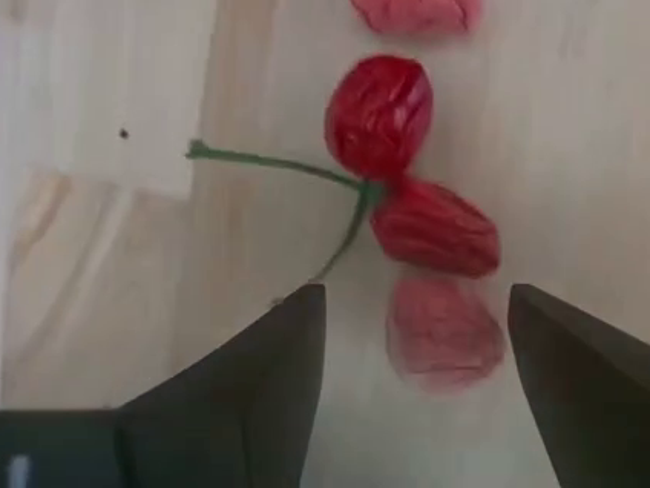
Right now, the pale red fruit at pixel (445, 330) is 0.8 centimetres from the gripper tips.
